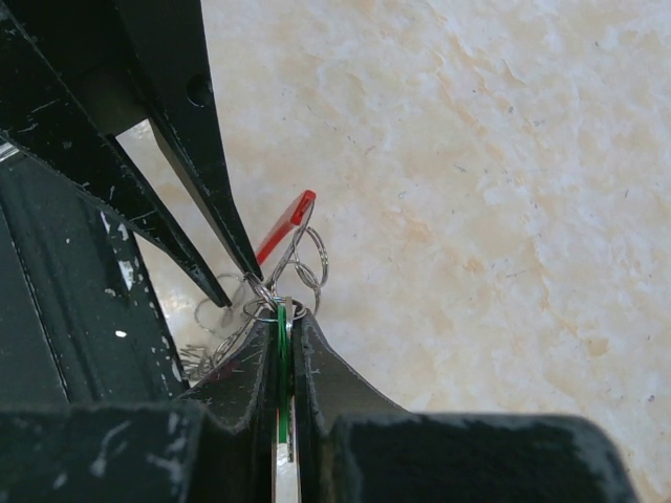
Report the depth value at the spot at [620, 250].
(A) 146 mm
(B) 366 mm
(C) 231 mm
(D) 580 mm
B
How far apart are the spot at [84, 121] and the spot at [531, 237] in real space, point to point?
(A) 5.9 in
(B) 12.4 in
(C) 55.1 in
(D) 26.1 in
B
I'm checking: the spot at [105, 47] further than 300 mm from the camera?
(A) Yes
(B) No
B
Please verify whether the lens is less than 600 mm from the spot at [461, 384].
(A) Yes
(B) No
A
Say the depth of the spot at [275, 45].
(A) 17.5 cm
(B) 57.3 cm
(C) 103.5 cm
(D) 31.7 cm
D
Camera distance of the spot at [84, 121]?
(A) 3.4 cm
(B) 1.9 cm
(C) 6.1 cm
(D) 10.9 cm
D
